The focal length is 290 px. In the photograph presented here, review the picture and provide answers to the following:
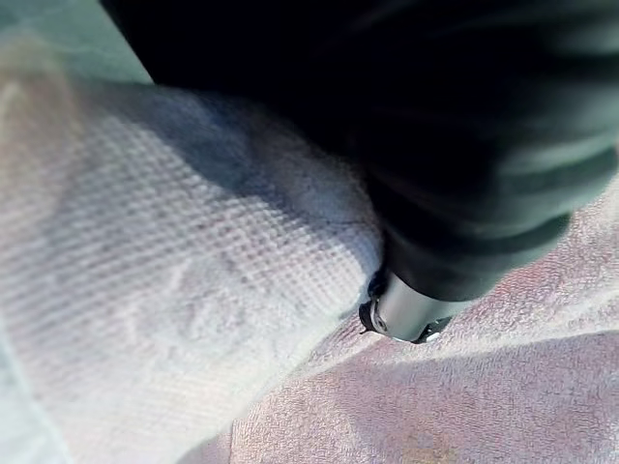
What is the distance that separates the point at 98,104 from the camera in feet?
0.186

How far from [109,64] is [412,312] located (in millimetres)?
89

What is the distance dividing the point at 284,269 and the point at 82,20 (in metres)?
0.068

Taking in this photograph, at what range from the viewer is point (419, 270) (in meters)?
0.067

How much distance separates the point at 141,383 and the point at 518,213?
84mm

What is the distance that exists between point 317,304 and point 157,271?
3.6cm

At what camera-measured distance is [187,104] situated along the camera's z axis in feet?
0.210

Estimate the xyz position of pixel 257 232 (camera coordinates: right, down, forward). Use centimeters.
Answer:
(-1.3, -0.3, 6.5)

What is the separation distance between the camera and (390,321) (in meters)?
0.082

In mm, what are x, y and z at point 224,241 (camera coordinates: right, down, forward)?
(-20, -1, 63)

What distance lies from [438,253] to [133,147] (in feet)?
0.216

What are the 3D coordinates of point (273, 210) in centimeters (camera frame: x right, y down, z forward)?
(-1.0, -0.8, 6.6)

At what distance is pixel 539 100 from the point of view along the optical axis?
4.2 centimetres

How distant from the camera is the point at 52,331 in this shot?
0.053m

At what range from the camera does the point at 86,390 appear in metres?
0.058

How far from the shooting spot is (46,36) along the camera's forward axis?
0.056 meters

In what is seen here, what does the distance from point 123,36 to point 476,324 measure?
0.160 m

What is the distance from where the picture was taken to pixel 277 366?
81mm
